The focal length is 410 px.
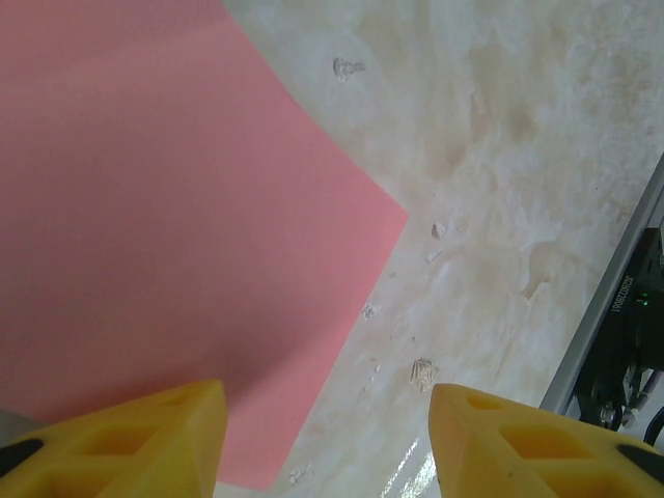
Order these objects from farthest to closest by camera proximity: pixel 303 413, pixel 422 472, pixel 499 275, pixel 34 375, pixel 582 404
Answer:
pixel 582 404 > pixel 499 275 > pixel 422 472 > pixel 303 413 > pixel 34 375

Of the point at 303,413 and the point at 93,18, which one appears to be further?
the point at 303,413

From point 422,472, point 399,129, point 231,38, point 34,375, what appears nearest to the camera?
point 34,375

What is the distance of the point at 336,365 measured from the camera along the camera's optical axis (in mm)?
132

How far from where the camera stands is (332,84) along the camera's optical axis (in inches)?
4.86

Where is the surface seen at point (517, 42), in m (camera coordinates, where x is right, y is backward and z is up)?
(0.093, -0.196, 0.102)

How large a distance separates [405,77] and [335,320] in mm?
89

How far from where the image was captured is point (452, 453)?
0.258 ft

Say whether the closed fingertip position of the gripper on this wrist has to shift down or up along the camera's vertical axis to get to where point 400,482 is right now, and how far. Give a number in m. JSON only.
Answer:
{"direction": "down", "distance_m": 0.055}

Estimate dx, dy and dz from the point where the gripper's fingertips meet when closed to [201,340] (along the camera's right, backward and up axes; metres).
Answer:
(-0.032, -0.008, 0.012)

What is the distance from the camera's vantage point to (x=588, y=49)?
0.846ft

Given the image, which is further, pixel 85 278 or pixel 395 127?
pixel 395 127

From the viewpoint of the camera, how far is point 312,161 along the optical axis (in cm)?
12.0

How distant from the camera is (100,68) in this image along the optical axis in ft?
0.274

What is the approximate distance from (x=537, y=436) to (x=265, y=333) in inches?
2.74

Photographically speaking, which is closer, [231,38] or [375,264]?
[231,38]

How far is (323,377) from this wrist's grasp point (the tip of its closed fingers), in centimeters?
3.5

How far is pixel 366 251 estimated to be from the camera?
137 mm

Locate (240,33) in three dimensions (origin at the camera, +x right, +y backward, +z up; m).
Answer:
(-0.022, -0.103, 0.056)

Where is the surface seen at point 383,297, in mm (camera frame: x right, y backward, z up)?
(20, -144, -16)

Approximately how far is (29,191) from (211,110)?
0.141 ft

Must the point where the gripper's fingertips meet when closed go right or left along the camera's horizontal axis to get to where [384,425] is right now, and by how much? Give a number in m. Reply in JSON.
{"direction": "right", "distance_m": 0.021}

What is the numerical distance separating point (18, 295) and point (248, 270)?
0.164 feet

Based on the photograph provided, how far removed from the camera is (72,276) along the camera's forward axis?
0.271 ft

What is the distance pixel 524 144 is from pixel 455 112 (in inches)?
2.47

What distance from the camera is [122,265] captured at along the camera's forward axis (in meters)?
0.089

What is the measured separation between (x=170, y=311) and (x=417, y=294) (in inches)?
3.71
